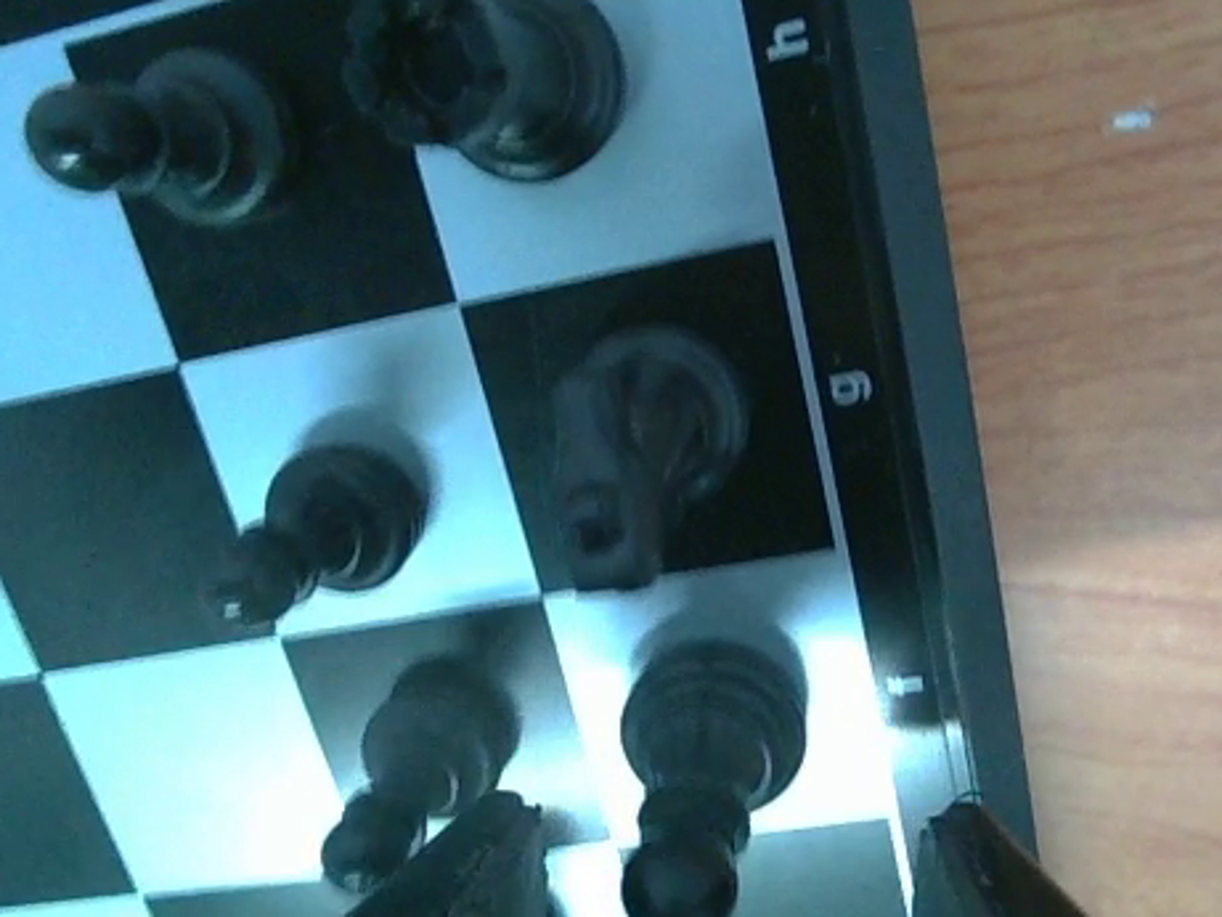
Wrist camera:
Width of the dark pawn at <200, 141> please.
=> 0.8 in.
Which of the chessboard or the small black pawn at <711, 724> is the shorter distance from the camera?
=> The small black pawn.
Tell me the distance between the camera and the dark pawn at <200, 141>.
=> 3.5 in.
